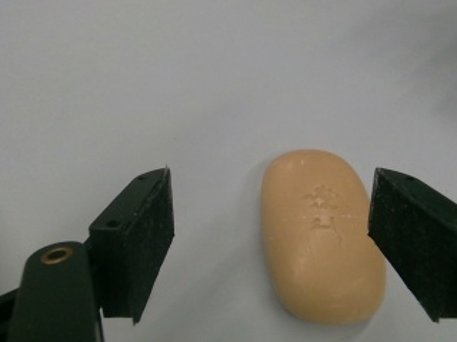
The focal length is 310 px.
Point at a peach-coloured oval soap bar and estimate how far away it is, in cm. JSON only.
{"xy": [326, 258], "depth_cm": 13.6}
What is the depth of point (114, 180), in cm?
18.4
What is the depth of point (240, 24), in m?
0.28
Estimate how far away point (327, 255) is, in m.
0.14
